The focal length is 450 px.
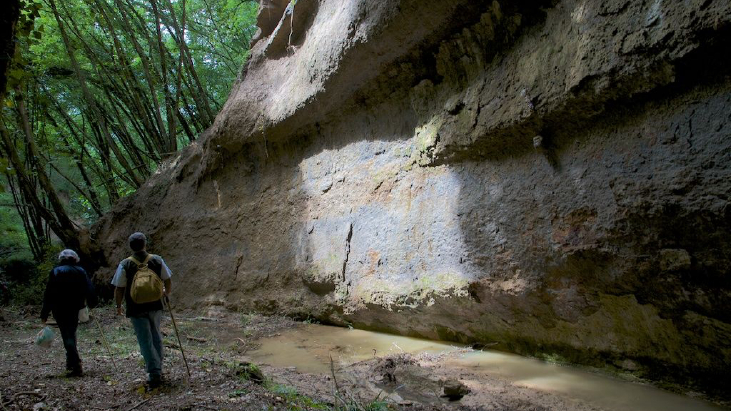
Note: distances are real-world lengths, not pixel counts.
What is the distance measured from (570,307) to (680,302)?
0.82 metres

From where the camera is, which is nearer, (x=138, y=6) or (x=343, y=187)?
(x=343, y=187)

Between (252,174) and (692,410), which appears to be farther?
(252,174)

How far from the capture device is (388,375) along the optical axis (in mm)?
3830

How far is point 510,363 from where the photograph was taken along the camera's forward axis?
13.6 ft

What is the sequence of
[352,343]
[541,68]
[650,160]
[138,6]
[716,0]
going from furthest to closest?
[138,6] → [352,343] → [541,68] → [650,160] → [716,0]

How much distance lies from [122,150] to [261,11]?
9.20 metres

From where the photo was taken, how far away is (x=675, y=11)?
2938 mm

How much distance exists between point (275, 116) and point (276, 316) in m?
3.15

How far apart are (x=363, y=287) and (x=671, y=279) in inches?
135

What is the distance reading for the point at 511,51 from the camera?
170 inches

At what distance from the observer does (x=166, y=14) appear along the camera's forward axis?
1116 centimetres

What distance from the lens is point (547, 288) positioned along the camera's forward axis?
12.7 feet

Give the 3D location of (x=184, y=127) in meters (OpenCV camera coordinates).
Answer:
(-4.47, -1.92, 11.04)

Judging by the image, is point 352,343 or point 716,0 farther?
point 352,343

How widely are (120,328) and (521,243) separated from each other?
19.4 feet

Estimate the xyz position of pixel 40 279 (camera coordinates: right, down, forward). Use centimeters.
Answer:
(-774, 176, 1066)

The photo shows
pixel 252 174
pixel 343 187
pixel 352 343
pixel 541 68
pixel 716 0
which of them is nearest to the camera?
pixel 716 0

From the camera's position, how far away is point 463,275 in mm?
4508

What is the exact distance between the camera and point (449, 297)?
15.3 ft

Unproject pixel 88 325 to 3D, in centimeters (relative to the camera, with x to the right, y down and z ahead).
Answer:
(-449, 195, 726)

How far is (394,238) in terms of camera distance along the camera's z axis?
537 cm

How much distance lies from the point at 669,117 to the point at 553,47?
113 centimetres
